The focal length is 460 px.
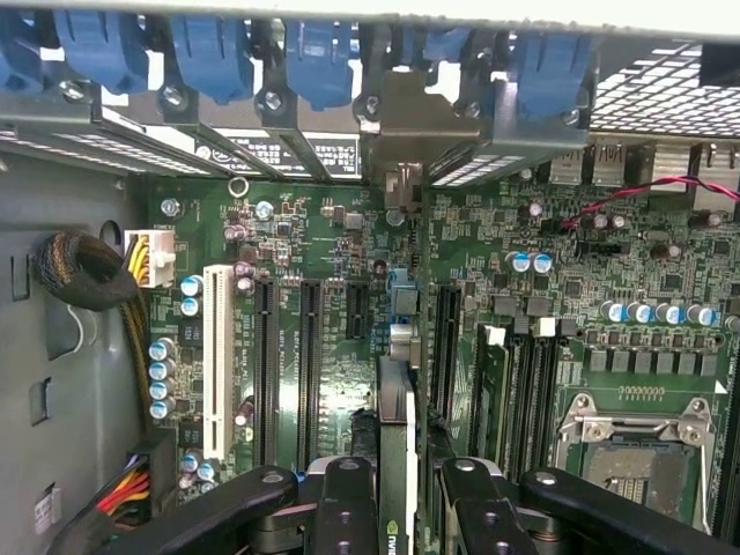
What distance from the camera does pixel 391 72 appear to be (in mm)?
91

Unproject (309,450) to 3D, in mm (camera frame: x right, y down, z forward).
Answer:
(-28, 79, 214)

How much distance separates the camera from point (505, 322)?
0.21 meters

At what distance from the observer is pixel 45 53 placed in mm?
87

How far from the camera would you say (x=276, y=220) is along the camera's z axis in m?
0.20

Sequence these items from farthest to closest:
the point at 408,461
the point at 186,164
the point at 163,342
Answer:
1. the point at 163,342
2. the point at 186,164
3. the point at 408,461

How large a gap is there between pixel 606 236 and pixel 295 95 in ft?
0.55

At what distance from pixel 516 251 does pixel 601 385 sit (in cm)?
7.6

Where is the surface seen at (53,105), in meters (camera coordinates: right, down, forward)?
(-0.064, -0.036, 0.091)

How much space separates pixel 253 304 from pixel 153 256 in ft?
0.15

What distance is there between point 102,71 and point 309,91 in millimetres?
37

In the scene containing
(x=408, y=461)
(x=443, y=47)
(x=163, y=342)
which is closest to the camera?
(x=443, y=47)

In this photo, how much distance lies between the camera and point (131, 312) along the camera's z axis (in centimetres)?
19.7

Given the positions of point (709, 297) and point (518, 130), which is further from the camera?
point (709, 297)

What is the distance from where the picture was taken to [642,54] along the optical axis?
0.10m

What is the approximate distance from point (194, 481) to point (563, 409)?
0.577 ft

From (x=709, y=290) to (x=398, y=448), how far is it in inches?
6.80

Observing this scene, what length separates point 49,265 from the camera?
140 millimetres

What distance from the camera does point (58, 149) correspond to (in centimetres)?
12.9

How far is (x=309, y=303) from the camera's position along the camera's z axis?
0.670 feet

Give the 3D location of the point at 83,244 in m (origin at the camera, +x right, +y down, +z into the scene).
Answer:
(-0.098, -0.013, 0.155)

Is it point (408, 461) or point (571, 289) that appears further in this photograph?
point (571, 289)

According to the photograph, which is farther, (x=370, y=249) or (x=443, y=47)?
(x=370, y=249)
